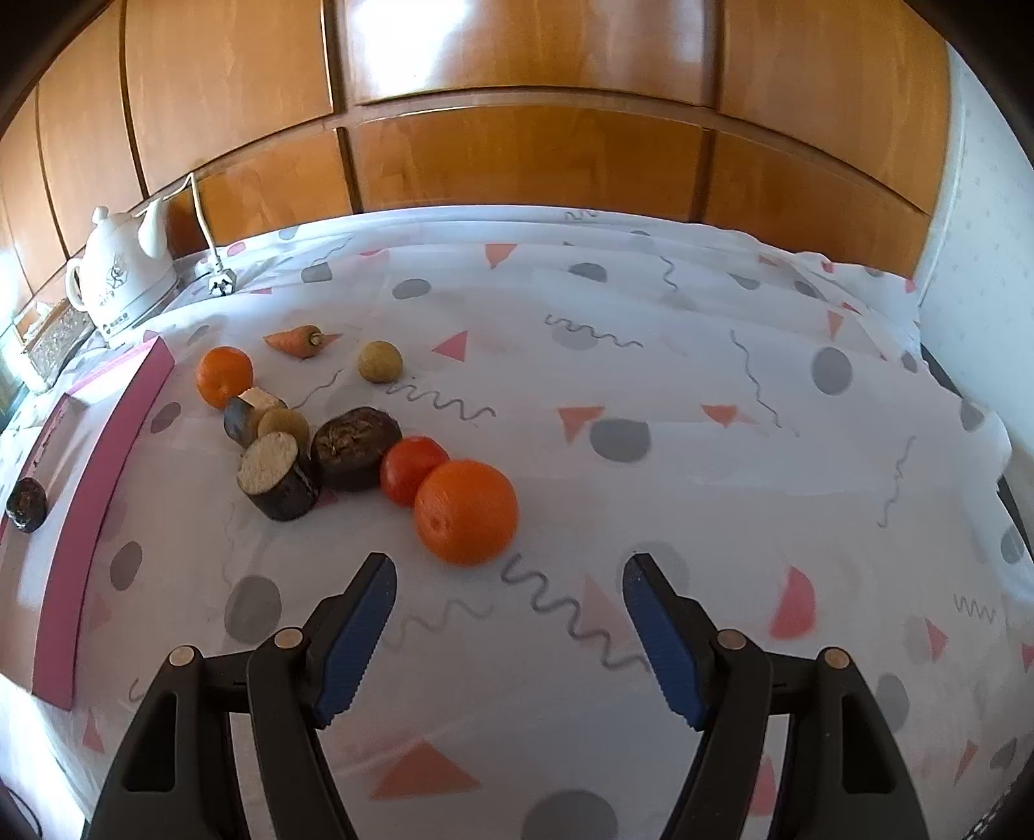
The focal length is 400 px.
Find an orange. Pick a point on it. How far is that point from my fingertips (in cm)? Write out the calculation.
Where the fingertips would meet: at (511, 559), depth ≈ 12.9 cm
Orange: at (464, 508), depth ≈ 13.3 cm
Forward = object depth − fingertip depth = 13.3 − 12.9 = 0.4 cm
Right of the fingertips ≈ -1.6 cm
Down from the fingertips ≈ -1.7 cm
Straight-line distance = √(forward² + right² + down²) = √(0.4² + (-1.6)² + (-1.7)²) = 2.4 cm
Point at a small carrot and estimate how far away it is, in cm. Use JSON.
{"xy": [299, 342], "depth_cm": 23.3}
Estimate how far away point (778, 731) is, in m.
0.093
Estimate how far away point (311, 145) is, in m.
0.311
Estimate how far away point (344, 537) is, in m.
0.158
